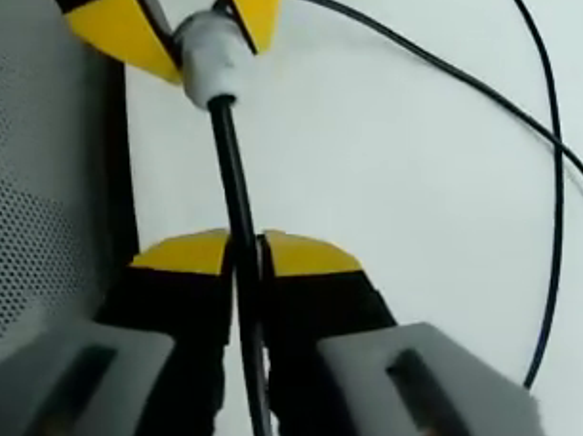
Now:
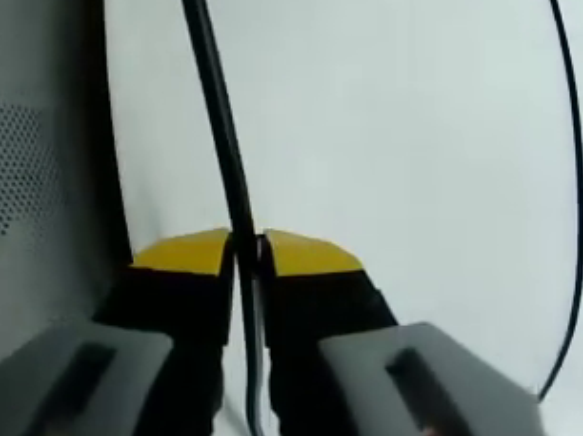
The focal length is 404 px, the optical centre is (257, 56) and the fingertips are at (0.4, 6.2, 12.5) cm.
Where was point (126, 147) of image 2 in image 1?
[144, 210]
